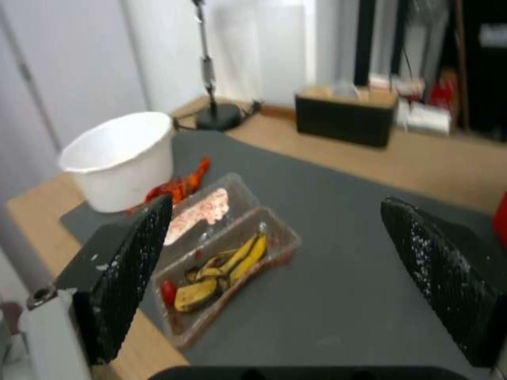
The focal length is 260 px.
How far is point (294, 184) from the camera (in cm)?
52.5
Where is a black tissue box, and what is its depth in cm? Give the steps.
Location: (343, 113)
Edges: (295, 105), (393, 120)
Size in pixels = √((393 - 295)² + (120 - 105)²) = 99 px
Physical size ≈ 22.9 cm
Depth = focal length × physical size / size in pixels = 260 × 22.9 / 99 = 60.1 cm
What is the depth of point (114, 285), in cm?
7.8
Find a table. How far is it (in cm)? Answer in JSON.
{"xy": [31, 211], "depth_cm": 58.4}
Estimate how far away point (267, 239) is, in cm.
40.1
